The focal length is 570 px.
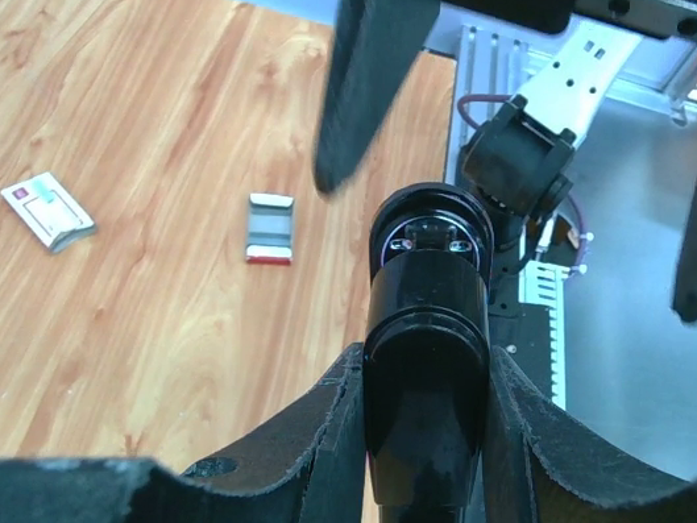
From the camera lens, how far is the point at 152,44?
0.634 meters

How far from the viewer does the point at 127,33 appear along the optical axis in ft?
2.094

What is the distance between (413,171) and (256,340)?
241 millimetres

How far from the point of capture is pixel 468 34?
721mm

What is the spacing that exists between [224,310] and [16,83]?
0.303 metres

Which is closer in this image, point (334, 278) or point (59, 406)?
point (59, 406)

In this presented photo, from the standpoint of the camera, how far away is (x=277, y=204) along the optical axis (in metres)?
0.540

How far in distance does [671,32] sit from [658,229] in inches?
20.52

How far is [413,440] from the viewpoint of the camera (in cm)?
12.3

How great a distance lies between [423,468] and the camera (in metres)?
0.125

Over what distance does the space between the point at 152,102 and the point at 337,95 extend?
1.724ft

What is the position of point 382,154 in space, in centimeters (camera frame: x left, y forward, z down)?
(-3.8, 60.0, -11.0)

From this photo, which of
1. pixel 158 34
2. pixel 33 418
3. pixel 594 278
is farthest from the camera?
pixel 158 34

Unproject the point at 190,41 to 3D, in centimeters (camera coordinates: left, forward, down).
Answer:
(16.5, 64.6, -23.3)

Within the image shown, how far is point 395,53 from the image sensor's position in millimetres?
130

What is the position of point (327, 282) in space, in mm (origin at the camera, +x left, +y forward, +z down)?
(17, 514, 19)

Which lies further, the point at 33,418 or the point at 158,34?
the point at 158,34

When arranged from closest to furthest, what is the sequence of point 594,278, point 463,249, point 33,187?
point 463,249, point 33,187, point 594,278

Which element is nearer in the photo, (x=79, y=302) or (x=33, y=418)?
(x=33, y=418)

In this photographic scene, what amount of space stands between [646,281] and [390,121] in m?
0.322

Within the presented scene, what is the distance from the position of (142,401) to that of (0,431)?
9.0cm

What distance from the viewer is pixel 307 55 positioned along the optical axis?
0.661 metres

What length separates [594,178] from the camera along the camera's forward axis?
2.049 feet
